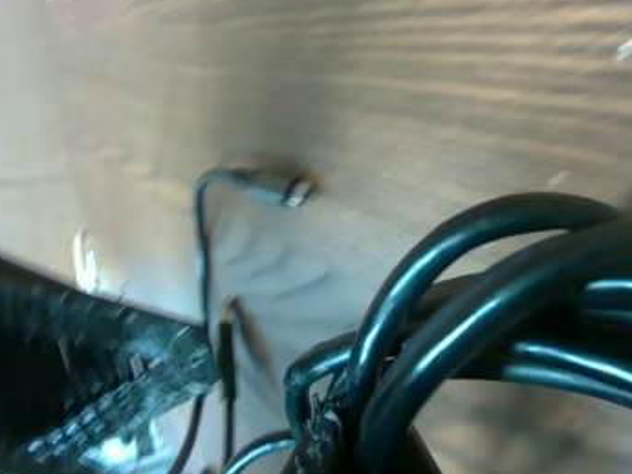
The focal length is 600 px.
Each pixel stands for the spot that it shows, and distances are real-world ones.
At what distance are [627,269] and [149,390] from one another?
0.121m

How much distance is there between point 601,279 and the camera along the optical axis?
0.249 ft

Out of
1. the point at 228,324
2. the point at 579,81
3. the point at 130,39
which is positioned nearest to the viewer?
the point at 579,81

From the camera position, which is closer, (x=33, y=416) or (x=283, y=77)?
(x=33, y=416)

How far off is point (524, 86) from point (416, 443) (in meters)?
0.070

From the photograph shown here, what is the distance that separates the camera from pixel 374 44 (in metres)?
0.152

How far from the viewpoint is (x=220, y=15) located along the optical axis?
0.240 m

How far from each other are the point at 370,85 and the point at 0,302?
108 millimetres

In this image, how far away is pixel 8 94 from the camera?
691 mm

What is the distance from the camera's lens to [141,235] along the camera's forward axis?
0.465 m

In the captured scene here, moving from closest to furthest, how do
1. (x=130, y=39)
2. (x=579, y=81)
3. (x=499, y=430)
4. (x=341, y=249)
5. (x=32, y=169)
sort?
1. (x=579, y=81)
2. (x=499, y=430)
3. (x=341, y=249)
4. (x=130, y=39)
5. (x=32, y=169)

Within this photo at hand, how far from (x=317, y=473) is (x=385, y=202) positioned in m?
0.099

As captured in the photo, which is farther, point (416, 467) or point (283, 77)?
point (283, 77)

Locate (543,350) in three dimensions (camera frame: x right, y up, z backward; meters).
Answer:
(0.032, -0.016, -0.081)

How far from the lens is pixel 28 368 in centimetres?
16.0

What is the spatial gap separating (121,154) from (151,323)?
0.346 meters

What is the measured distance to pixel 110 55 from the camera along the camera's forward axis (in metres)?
0.437

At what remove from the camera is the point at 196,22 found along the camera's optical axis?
0.266 metres

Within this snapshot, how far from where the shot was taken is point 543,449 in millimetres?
127

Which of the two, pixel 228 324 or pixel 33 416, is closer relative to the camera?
pixel 33 416

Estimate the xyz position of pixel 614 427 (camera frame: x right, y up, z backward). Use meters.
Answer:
(0.057, -0.036, -0.108)

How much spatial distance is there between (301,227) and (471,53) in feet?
0.340

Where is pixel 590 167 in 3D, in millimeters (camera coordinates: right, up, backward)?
(49, 12, -101)
